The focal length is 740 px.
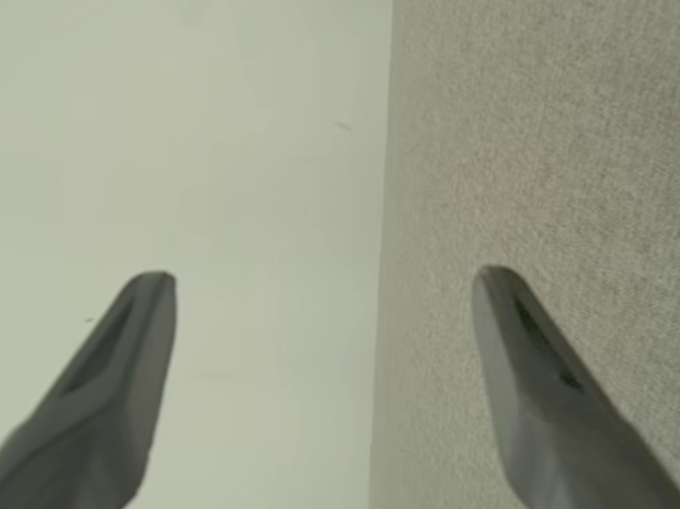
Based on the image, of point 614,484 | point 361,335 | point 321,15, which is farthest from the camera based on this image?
point 361,335

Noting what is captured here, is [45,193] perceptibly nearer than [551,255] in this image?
No

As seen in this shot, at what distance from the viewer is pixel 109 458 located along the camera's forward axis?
0.284 ft

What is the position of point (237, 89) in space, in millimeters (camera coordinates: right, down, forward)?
(-89, -144, 644)

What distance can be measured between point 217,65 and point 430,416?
386 mm

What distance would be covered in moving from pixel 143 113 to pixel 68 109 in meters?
0.06

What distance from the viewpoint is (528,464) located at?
0.283ft

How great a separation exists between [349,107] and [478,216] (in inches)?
15.82

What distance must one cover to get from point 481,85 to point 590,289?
99 mm

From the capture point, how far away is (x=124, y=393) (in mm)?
91

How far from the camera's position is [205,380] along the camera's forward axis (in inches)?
31.00

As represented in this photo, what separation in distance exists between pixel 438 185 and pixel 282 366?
1.640 feet

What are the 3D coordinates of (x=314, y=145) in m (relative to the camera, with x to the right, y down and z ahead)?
(-0.023, -0.100, 0.678)

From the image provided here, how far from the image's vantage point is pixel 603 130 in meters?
0.20

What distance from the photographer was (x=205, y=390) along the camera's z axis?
0.80 m

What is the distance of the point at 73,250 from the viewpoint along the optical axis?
27.34 inches

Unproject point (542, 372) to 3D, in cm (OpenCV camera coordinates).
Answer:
(2.5, 1.5, 9.0)

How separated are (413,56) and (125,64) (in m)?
0.35

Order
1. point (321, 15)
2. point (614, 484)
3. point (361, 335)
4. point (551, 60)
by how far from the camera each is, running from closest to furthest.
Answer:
point (614, 484) < point (551, 60) < point (321, 15) < point (361, 335)

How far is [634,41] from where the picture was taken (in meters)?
0.18

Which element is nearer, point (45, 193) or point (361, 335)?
point (45, 193)

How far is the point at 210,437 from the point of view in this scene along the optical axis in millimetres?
827
